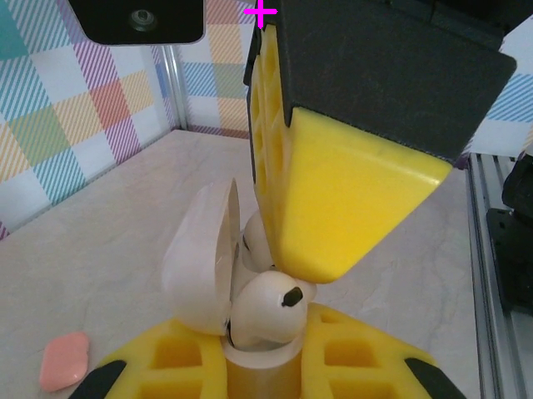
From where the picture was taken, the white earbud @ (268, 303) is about 6.4 cm away.
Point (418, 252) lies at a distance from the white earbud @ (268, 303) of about 45.8 cm.
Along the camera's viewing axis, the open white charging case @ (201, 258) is 6.3 cm out.
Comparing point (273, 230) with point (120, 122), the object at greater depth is point (120, 122).
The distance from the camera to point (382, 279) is 42.8 cm.
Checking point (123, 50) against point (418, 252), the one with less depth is point (418, 252).
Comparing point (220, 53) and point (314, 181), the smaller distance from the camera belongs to point (314, 181).
